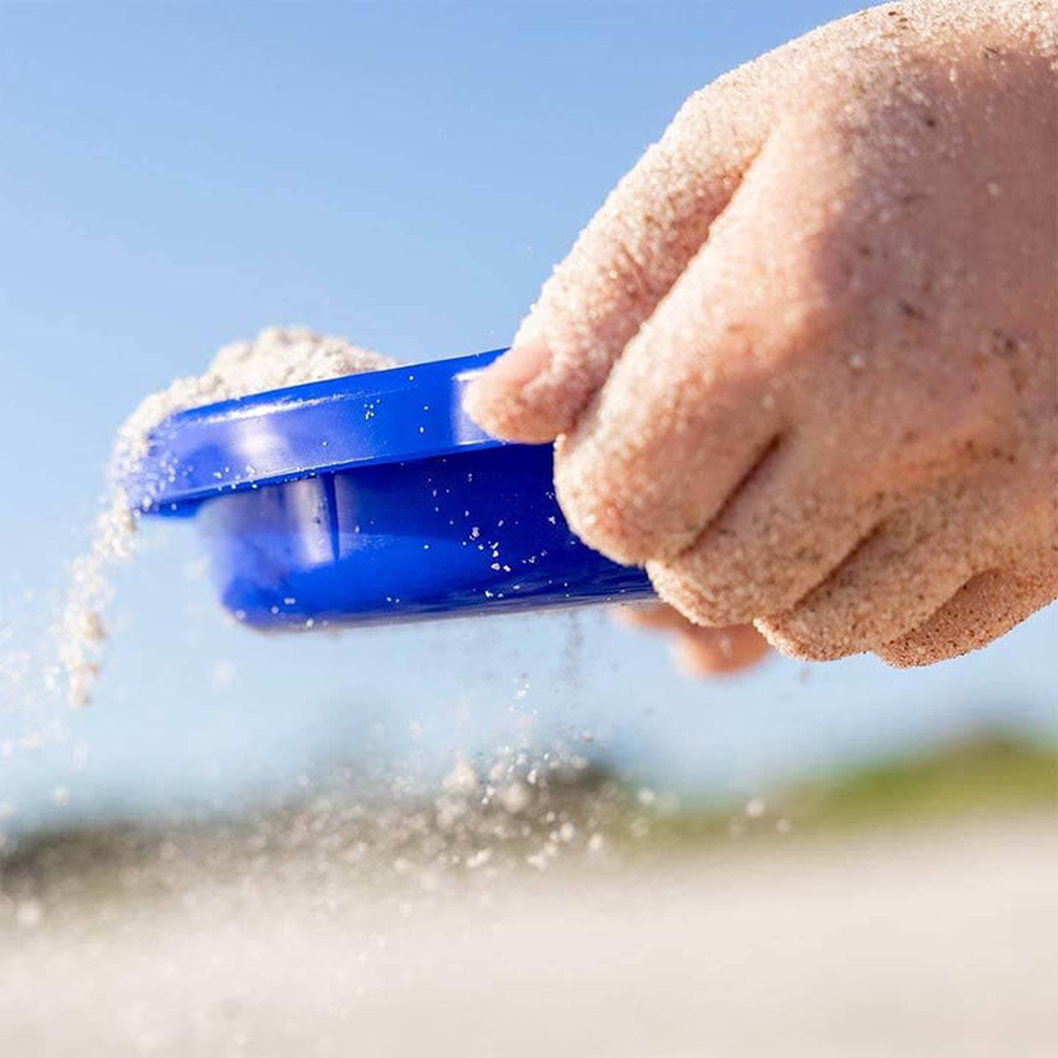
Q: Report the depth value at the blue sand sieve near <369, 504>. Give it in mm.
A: Approximately 366 mm
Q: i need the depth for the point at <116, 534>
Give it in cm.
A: Approximately 40.6 cm
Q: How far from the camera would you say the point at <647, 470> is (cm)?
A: Approximately 27.5 cm
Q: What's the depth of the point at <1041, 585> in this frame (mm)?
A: Approximately 307 mm
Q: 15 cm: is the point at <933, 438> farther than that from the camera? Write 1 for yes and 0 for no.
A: 1
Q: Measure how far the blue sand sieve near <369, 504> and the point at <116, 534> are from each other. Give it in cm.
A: Approximately 6.1 cm
